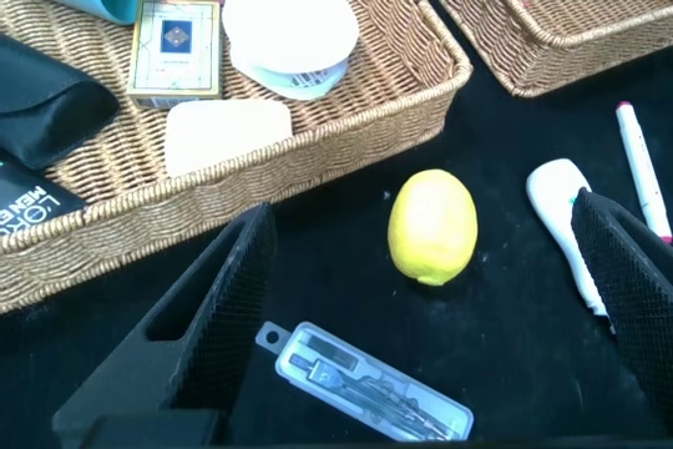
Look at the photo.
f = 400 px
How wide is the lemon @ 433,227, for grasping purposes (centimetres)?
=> 6.0 cm
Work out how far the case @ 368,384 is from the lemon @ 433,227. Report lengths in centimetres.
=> 10.6 cm
